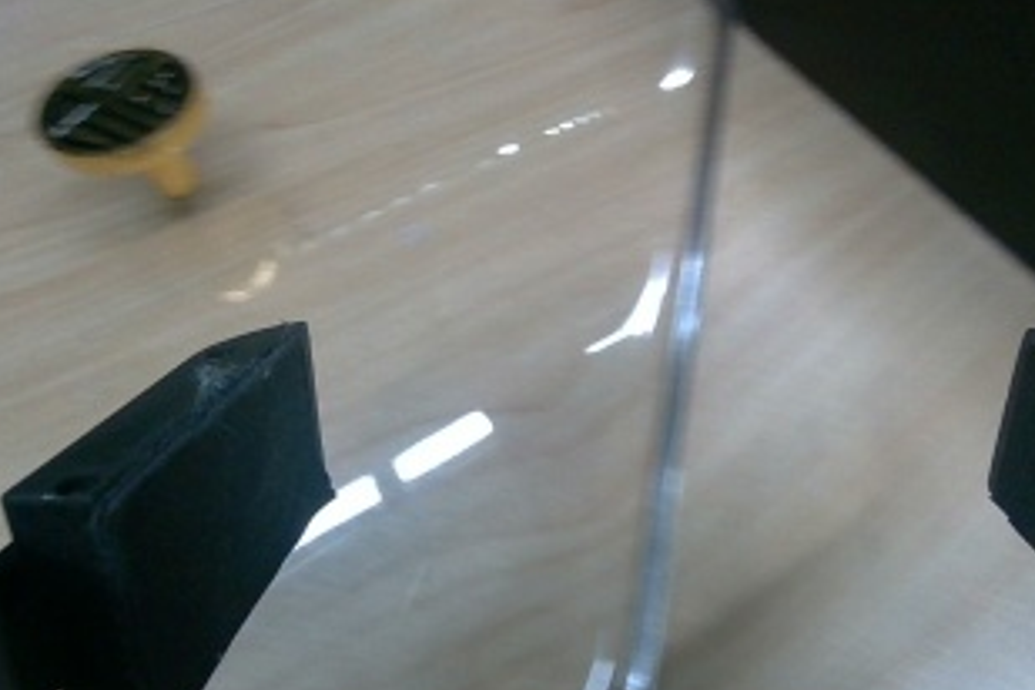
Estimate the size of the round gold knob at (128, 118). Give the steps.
Actual span ~ 3.1 cm
Edge pixels: (45, 106), (201, 129)
Apparent span = sqrt((201 - 45)**2 + (129 - 106)**2) = 158 px
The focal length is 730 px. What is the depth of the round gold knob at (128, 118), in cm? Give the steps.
Depth = focal length * actual span / apparent span = 730 * 3.1 / 158 = 14.3 cm
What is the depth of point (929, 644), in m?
0.125
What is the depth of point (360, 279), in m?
0.166
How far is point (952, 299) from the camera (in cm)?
16.0
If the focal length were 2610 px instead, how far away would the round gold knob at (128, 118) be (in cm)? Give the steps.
Depth = focal length * actual span / apparent span = 2610 * 3.1 / 158 = 51.2 cm
